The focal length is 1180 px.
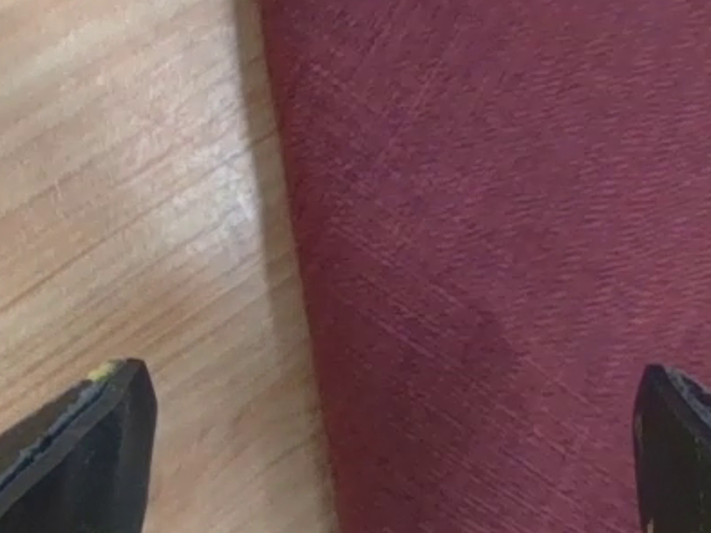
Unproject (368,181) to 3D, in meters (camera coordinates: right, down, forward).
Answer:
(0.002, -0.013, 0.181)

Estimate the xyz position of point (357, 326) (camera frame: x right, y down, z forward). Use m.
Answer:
(0.000, 0.009, 0.178)

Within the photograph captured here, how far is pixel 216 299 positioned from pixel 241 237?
1.0 centimetres

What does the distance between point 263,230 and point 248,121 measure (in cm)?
1.7

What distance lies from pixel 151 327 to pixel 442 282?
0.149 feet

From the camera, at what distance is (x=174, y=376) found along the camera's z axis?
183 mm

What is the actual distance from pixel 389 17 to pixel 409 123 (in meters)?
0.017

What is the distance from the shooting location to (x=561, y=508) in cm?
18.4

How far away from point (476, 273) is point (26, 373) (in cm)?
7.0

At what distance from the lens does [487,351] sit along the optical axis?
0.185 meters

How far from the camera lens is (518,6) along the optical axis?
7.55 inches

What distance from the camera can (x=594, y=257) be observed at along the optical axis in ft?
0.644

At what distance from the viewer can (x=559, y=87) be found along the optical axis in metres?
0.194

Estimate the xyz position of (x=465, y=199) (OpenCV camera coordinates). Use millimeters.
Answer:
(18, -11, 187)

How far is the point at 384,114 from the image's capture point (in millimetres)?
182

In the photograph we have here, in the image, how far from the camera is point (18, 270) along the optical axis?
17.5 cm

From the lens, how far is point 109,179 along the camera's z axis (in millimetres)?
178

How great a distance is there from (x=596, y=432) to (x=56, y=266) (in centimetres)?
8.9
